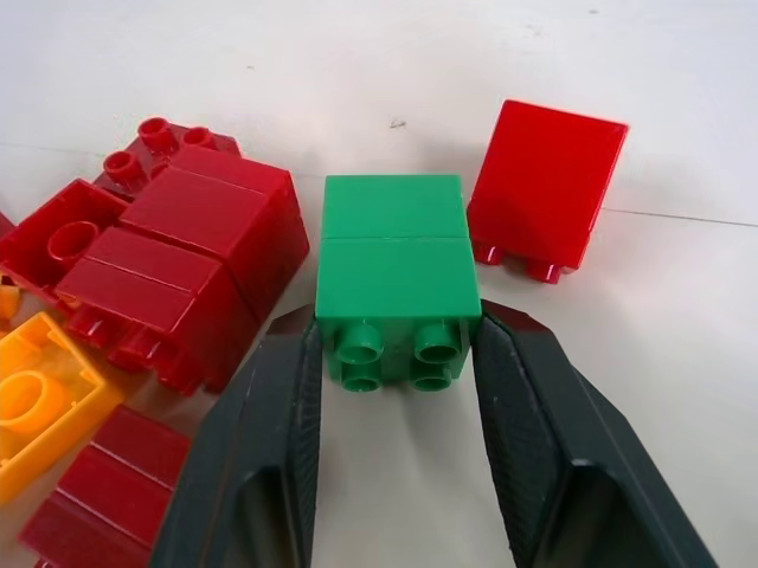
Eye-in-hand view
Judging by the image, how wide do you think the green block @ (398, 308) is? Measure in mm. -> That'd be about 31 millimeters.
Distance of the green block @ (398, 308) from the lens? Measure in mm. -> Maybe 87 millimeters.
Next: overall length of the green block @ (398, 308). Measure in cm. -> Around 4.6 centimeters, longest side.
